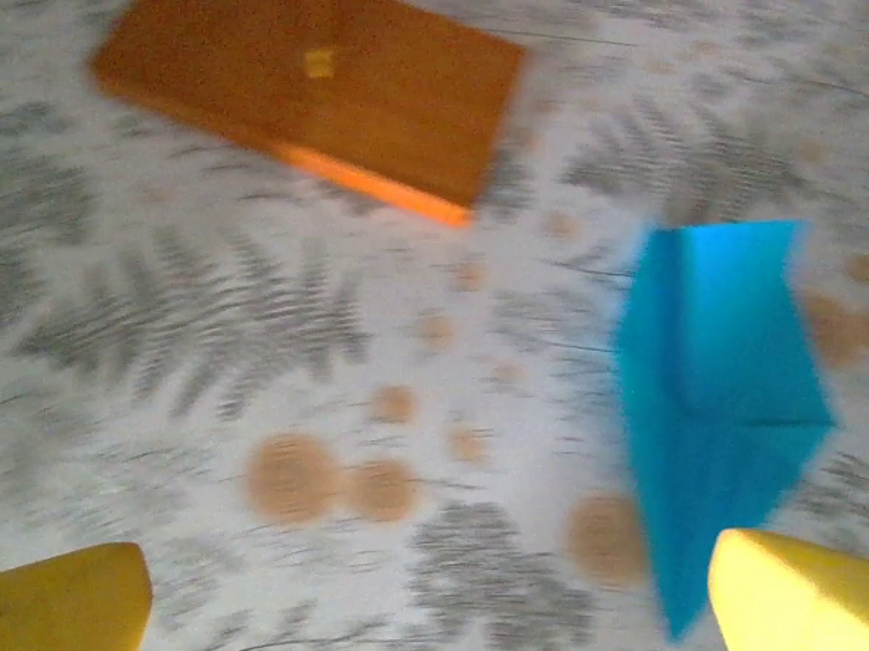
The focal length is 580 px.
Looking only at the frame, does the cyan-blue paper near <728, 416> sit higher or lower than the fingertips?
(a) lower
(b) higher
(b) higher
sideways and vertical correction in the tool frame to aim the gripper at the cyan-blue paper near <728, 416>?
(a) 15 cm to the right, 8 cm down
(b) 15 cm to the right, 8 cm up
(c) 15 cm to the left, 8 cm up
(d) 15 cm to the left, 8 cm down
(a) 15 cm to the right, 8 cm down
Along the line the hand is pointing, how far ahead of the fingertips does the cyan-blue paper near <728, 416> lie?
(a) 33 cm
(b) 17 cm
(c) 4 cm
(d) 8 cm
(b) 17 cm
